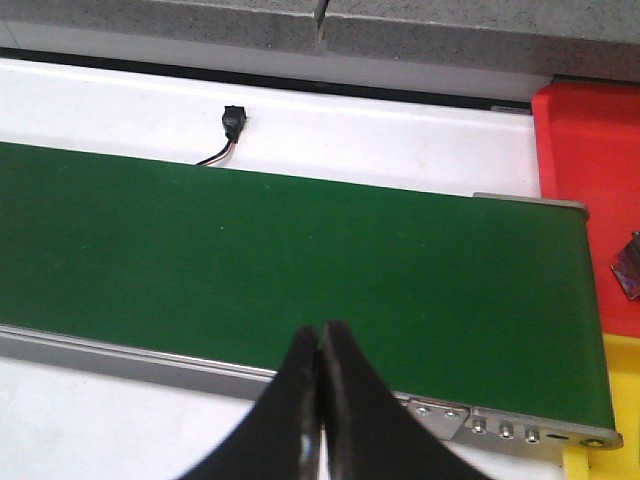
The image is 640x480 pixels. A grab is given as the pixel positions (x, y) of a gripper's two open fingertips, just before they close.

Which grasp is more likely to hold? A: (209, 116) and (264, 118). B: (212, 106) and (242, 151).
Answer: A

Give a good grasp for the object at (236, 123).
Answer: [[204, 126], [265, 121]]

